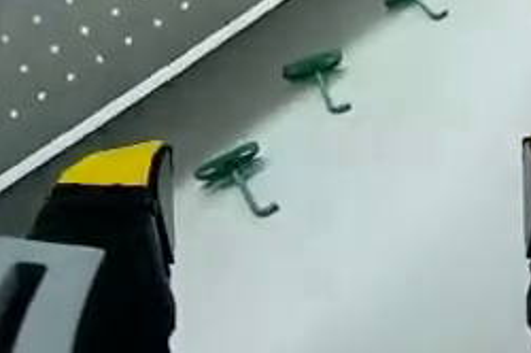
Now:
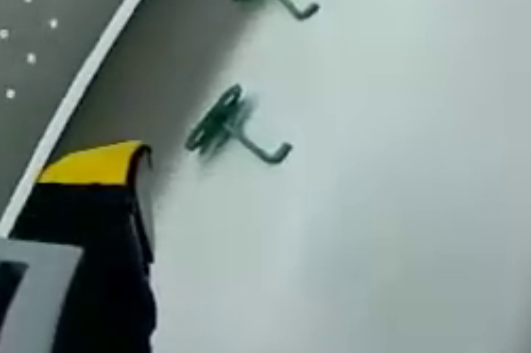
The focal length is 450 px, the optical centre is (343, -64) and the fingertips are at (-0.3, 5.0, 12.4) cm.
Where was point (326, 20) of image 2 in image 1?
[355, 120]
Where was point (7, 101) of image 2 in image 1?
[37, 100]
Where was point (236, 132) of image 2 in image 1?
[241, 182]
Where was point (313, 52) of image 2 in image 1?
[334, 143]
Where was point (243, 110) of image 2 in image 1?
[254, 167]
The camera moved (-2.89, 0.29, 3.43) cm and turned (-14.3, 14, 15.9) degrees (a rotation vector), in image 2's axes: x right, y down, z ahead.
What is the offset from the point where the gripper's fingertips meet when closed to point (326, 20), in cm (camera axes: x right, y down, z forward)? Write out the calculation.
Same point in image 1: (355, 120)
Lens distortion: too large to triangulate
Depth by eye ≈ 25.9 cm
Right of the camera = (x − centre x) × depth / focal length = (326 − 343) × 25.9 / 450 = -1.0 cm
Down from the camera = (y − centre y) × depth / focal length = (20 − (-64)) × 25.9 / 450 = 4.8 cm
From the fingertips = (right, down, depth) − fingertips = (-1.0, 4.8, 25.9) − (-0.3, 5.0, 12.4) = (-0.7, -0.2, 13.5) cm
Between the fingers? no
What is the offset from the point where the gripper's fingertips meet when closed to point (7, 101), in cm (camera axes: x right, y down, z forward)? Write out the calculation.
Same point in image 1: (37, 100)
Lens distortion: too large to triangulate
Depth by eye ≈ 19.1 cm
Right of the camera ≈ -19.2 cm
Down from the camera ≈ 9.4 cm
From the fingertips = (right, down, depth) − fingertips = (-19.2, 9.4, 19.1) − (-0.3, 5.0, 12.4) = (-18.9, 4.4, 6.7) cm
Between the fingers? no
